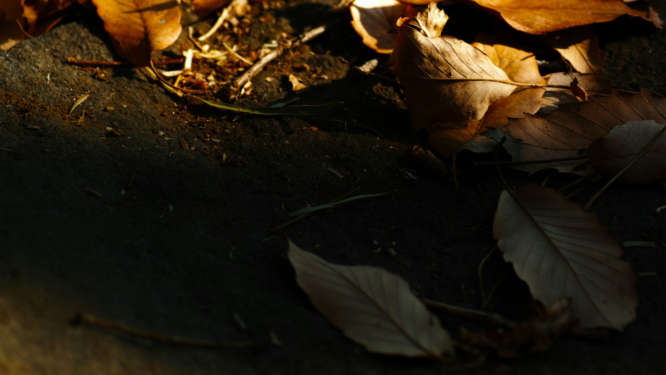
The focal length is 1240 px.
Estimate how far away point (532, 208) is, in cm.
41.6
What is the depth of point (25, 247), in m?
0.370
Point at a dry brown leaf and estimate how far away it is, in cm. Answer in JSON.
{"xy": [511, 0], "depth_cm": 48.5}
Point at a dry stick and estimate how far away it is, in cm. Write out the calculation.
Location: (157, 335)
Endpoints: (71, 319), (269, 345)
Apparent size = sqrt((269 - 71)**2 + (345 - 319)**2) = 200 px
Physical size ~ 5.8 cm
Depth = focal length * physical size / apparent size = 1240 * 5.8 / 200 = 36.0 cm
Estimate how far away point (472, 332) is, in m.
0.381
